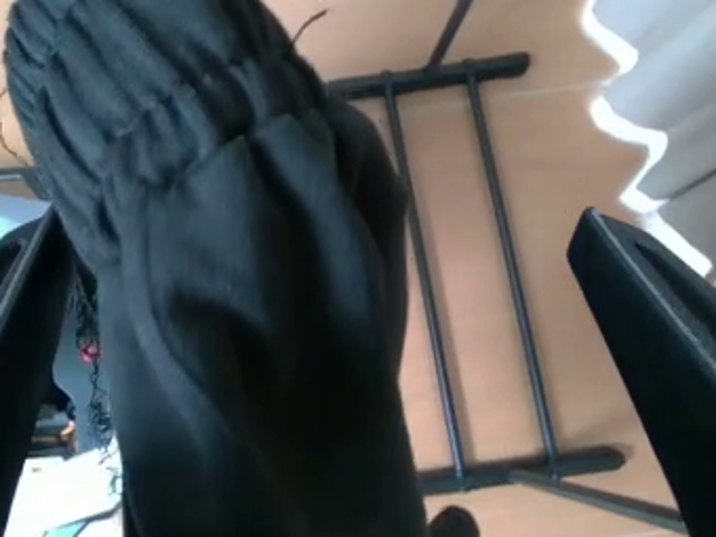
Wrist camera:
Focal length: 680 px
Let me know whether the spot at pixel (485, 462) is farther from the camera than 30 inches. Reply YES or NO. YES
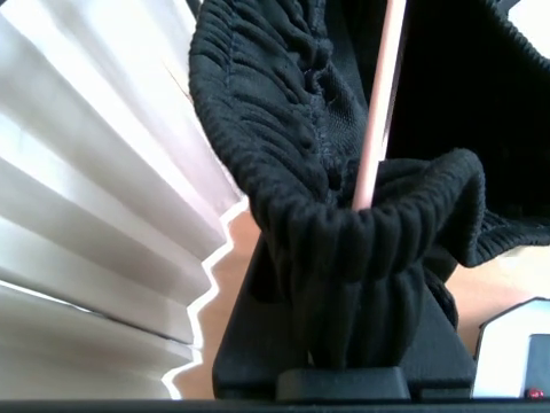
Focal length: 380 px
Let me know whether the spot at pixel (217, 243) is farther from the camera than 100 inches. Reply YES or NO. NO
